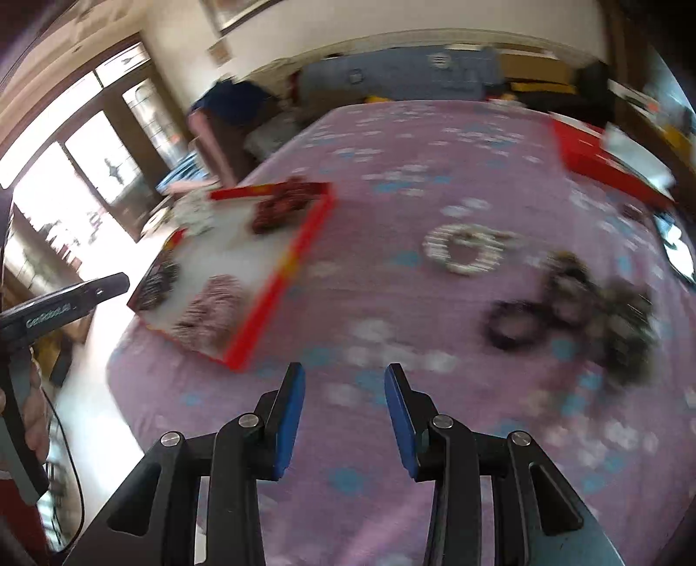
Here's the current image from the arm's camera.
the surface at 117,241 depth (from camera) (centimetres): 259.7
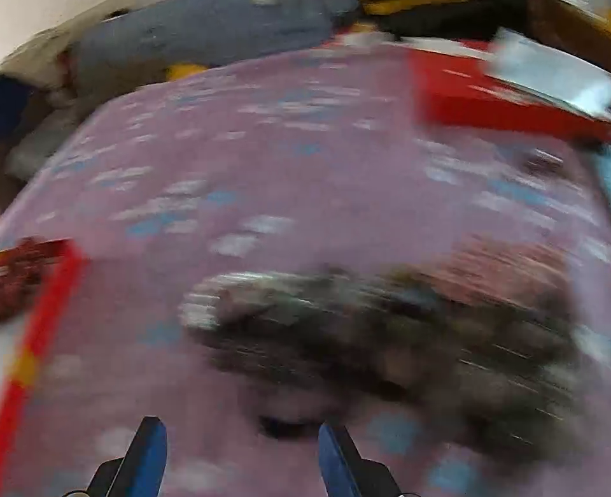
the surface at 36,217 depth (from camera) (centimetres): 44.3
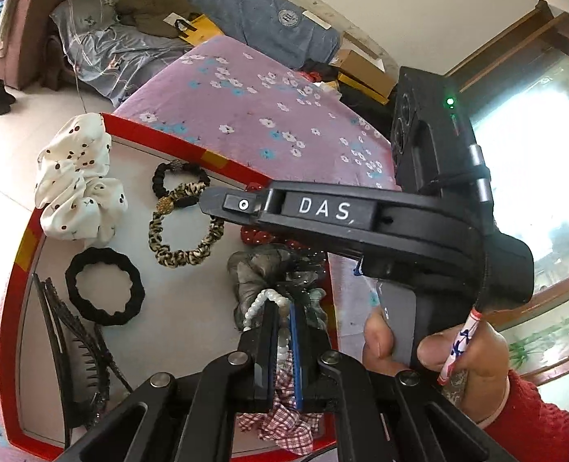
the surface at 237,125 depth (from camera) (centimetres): 32.8
